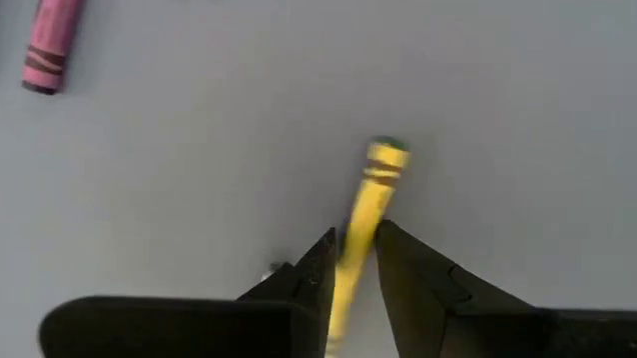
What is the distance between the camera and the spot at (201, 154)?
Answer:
106 millimetres
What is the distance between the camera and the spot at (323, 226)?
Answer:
106 millimetres
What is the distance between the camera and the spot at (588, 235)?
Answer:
99 millimetres
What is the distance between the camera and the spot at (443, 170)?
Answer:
100 millimetres
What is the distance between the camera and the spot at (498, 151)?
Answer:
97 millimetres
